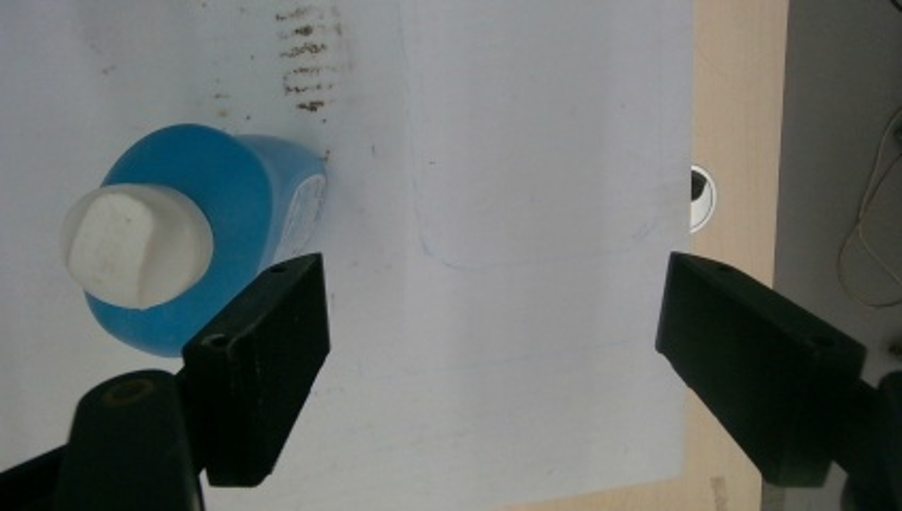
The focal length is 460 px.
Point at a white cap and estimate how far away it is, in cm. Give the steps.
Position in the image: (137, 228)
Opposite edges: (137, 186), (137, 307)
Apparent size = 307 - 186 = 121 px
Real size ≈ 3.2 cm
Depth = focal length × real size / apparent size = 460 × 3.2 / 121 = 12.2 cm
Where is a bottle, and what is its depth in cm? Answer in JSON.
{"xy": [198, 213], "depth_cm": 13.1}
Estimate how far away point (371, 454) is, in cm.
34.5
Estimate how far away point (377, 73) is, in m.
0.299
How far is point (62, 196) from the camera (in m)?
0.286
